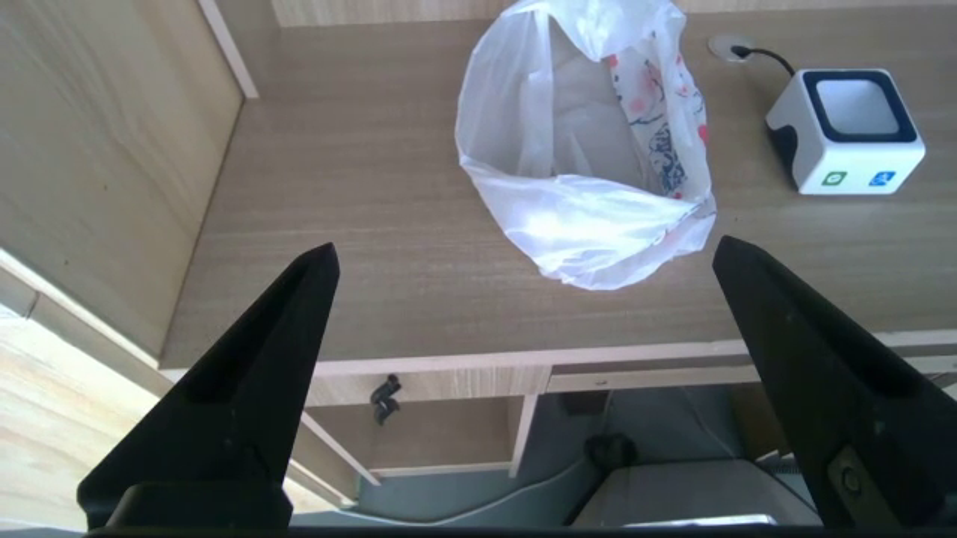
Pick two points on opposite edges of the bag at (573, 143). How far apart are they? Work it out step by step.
True span: about 22.4 cm
Edge pixels: (459, 156), (706, 129)
Span in the image = sqrt((706 - 459)^2 + (156 - 129)^2) = 248 px
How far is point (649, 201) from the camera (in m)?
0.37
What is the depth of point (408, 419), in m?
0.97
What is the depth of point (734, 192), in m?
0.48
